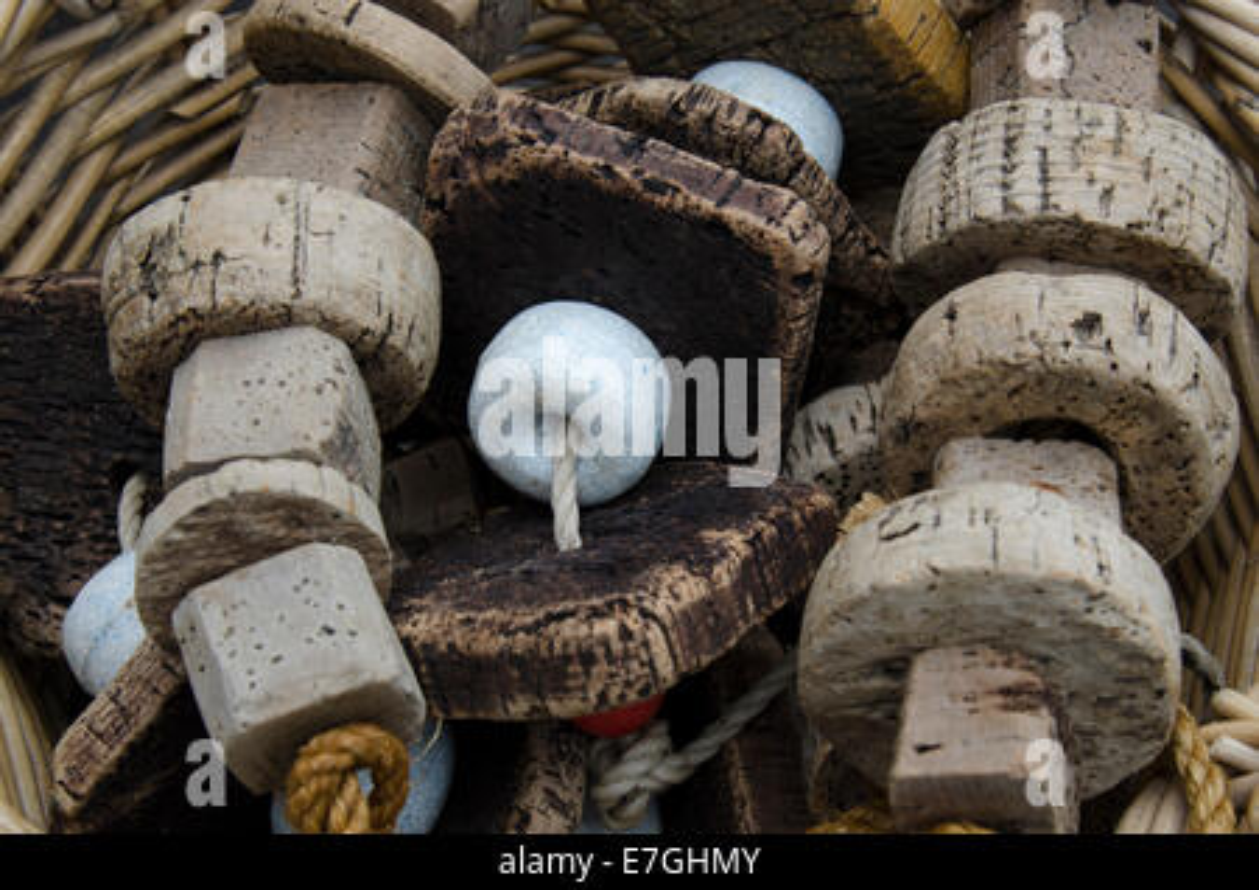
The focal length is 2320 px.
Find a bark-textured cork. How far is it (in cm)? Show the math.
Pixel: (605, 591)
Opposite edges: (409, 653), (835, 524)
Size in the image = √((835 − 409)² + (653 − 524)²) = 445 px
Real size ≈ 13.6 cm
Distance = focal length × real size ÷ size in the image = 2320 × 13.6 ÷ 445 = 70.9 cm
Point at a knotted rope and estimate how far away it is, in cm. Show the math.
Pixel: (658, 757)
Opposite edges: (594, 801), (793, 675)
Size in the image = √((793 − 594)² + (801 − 675)²) = 236 px
Real size ≈ 7.8 cm
Distance = focal length × real size ÷ size in the image = 2320 × 7.8 ÷ 236 = 76.7 cm
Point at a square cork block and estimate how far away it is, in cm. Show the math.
Pixel: (614, 242)
Opposite edges: (426, 200), (821, 289)
Size in the image = √((821 − 426)² + (289 − 200)²) = 405 px
Real size ≈ 13.4 cm
Distance = focal length × real size ÷ size in the image = 2320 × 13.4 ÷ 405 = 76.8 cm
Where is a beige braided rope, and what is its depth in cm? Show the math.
Pixel: (1201, 779)
Opposite edges: (1179, 706), (1218, 832)
Size in the image = √((1218 − 1179)² + (832 − 706)²) = 132 px
Real size ≈ 3.9 cm
Distance = focal length × real size ÷ size in the image = 2320 × 3.9 ÷ 132 = 68.5 cm
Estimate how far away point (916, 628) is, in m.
0.675
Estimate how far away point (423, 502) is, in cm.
85.6
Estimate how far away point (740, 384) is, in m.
0.793
